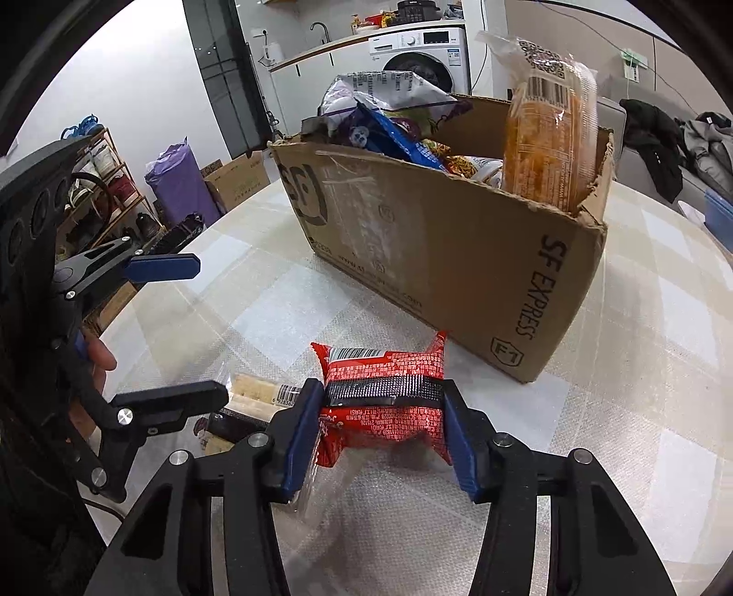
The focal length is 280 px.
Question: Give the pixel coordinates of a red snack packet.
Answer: (385, 399)

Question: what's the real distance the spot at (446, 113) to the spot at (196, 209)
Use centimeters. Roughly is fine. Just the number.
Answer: 162

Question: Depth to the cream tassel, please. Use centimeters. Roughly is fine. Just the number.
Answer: not found

